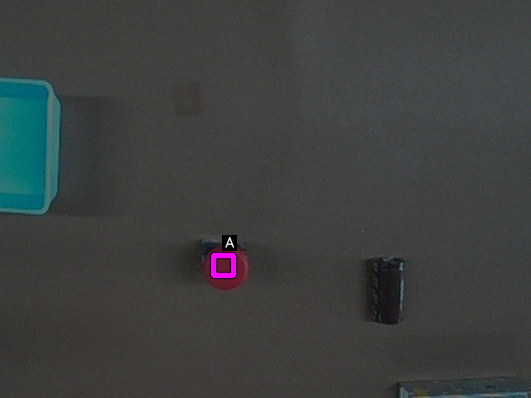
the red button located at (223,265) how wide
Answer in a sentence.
The true width of the red button located at (223,265) is 3.9 cm.
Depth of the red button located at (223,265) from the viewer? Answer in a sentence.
In this image, the depth of the red button located at (223,265) is roughly 49.9 cm.
